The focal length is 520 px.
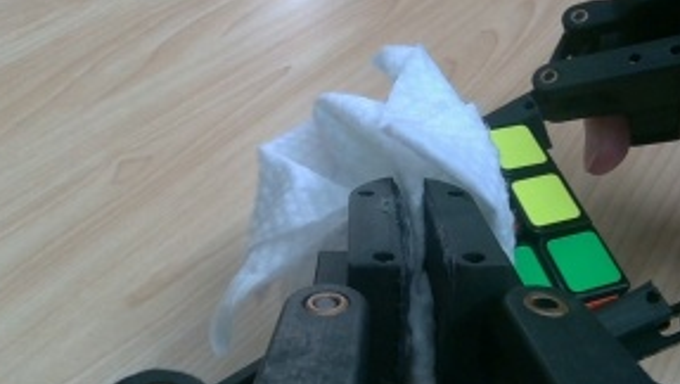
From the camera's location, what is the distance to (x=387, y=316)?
79 millimetres

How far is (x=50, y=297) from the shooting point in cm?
20.2

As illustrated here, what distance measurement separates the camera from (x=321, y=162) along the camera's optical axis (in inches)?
5.17

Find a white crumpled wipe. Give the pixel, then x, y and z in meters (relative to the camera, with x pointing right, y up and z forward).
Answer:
(366,160), at (0.006, 0.007, 0.119)

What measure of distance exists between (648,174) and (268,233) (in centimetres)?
22.1

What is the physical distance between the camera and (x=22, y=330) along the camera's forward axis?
194 millimetres

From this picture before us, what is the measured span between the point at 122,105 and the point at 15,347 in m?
0.13

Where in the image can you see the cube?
(553, 231)

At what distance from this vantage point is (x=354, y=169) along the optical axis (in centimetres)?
12.4

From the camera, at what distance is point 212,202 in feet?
0.76

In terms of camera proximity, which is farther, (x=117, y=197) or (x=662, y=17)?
(x=117, y=197)

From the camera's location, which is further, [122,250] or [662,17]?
[122,250]

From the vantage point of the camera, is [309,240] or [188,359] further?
[188,359]

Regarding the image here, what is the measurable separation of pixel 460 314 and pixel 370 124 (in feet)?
0.17

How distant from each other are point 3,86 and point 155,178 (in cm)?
10.5

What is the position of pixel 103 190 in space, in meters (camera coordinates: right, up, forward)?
(-0.106, 0.000, 0.234)

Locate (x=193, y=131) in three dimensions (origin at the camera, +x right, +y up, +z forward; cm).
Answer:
(-7.2, 3.0, 25.8)

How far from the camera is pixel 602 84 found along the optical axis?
14.6 centimetres

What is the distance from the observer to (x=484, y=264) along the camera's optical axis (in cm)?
7.5
